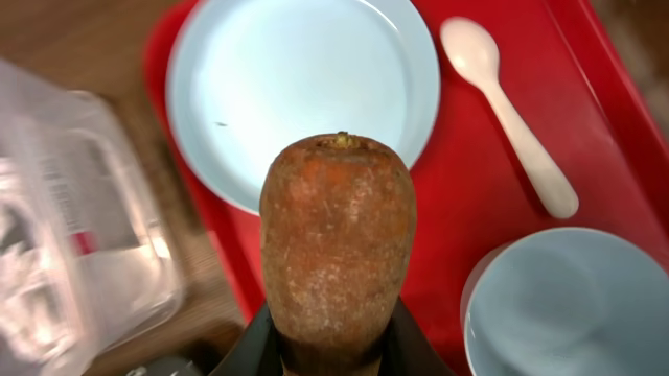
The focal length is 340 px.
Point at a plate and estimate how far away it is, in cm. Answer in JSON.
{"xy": [294, 69], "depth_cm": 24.8}
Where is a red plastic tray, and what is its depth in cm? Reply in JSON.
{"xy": [568, 85], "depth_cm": 23.6}
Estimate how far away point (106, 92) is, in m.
0.262
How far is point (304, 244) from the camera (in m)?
0.066
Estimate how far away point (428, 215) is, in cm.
23.9
